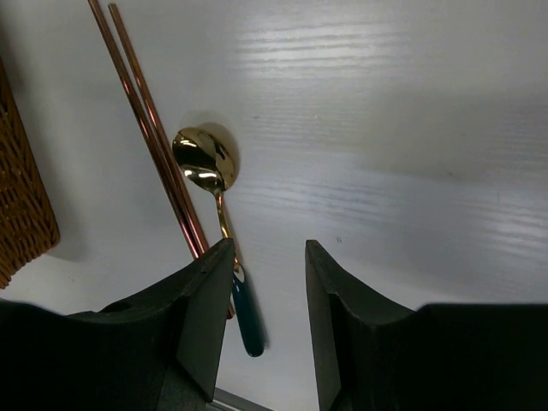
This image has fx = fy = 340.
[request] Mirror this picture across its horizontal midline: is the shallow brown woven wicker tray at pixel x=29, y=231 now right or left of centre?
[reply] Left.
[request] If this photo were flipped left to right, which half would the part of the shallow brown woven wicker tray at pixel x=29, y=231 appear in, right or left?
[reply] Right.
